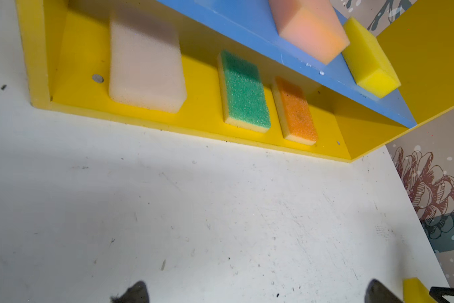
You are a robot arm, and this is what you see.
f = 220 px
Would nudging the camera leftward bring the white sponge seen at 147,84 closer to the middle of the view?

Yes

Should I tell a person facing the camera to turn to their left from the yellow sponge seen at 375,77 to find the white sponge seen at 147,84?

No

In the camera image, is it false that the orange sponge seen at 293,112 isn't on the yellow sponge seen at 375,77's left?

Yes

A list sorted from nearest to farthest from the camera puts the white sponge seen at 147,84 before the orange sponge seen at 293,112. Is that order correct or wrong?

Correct

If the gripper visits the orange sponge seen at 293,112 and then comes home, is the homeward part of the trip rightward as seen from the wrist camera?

No

